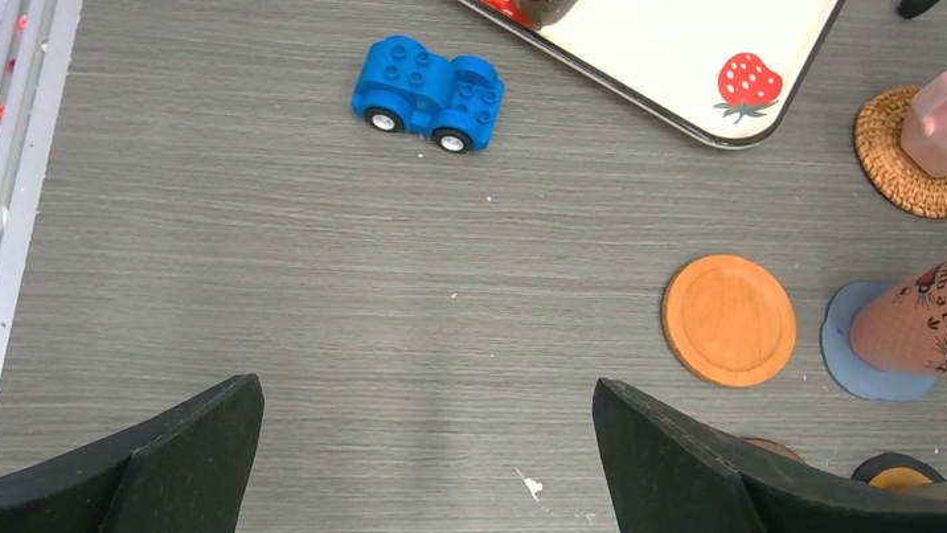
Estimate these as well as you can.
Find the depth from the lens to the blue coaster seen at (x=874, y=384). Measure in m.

Approximately 0.374m.

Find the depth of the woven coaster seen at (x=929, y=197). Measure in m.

Approximately 0.408m.

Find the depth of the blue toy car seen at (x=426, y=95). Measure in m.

Approximately 0.362m.

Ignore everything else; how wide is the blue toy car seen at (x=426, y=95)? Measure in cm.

I'd estimate 5.0cm.

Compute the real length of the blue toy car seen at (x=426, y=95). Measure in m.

0.094m.

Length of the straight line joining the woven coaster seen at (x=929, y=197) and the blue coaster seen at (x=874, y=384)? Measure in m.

That's roughly 0.150m.

